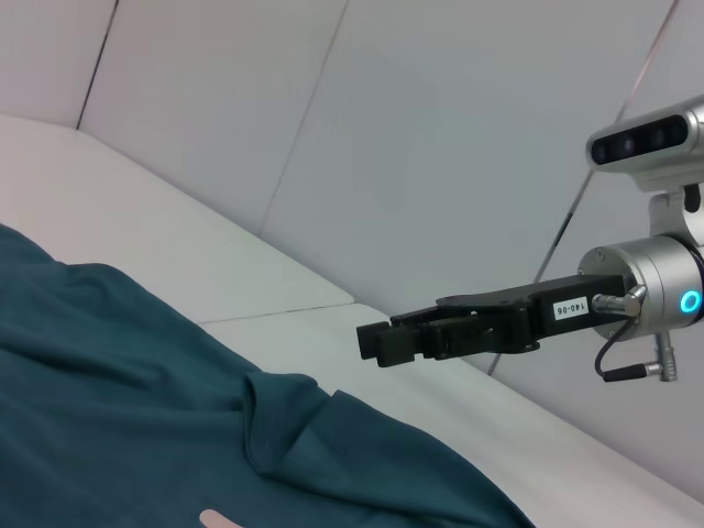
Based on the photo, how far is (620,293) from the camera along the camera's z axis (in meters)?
0.444

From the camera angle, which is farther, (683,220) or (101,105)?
(101,105)

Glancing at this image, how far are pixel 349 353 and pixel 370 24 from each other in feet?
1.487

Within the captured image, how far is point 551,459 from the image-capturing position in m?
0.639

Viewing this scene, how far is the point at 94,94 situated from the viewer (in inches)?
43.40

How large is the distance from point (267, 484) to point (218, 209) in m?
0.660

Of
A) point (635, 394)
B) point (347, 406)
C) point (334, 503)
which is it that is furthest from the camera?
point (635, 394)

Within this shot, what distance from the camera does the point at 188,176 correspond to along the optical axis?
1.031 meters

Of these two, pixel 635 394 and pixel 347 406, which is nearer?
pixel 347 406

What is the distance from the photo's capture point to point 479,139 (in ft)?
2.672

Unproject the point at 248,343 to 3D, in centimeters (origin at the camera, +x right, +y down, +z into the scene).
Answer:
(-8.6, 6.7, 59.4)

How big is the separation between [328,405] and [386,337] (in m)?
0.080

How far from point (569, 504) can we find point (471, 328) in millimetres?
225

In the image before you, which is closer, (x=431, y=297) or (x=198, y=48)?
(x=431, y=297)

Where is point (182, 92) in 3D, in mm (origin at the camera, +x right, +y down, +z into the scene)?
(-248, -268, 1026)

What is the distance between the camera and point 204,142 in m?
1.013

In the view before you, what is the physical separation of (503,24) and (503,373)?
1.359 ft

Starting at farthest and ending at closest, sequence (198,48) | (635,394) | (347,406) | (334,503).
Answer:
(198,48) > (635,394) > (347,406) > (334,503)

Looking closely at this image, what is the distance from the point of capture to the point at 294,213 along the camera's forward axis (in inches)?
37.23

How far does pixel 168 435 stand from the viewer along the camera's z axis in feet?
1.317

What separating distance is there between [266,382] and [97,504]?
166 mm

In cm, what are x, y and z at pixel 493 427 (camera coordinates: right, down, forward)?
(14.4, 15.5, 65.5)

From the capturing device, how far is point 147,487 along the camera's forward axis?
352mm
